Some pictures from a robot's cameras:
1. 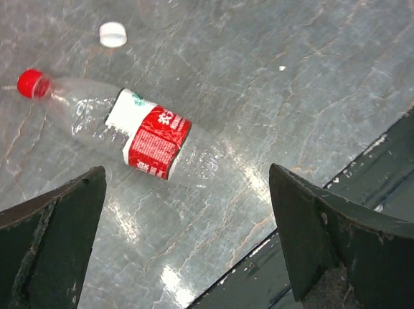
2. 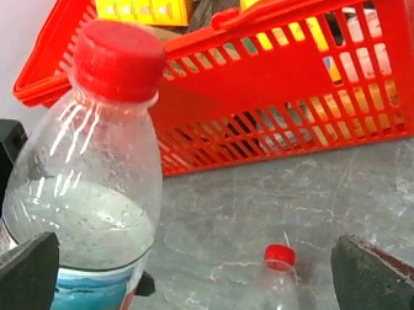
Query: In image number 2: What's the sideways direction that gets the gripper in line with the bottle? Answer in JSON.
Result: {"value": "left"}
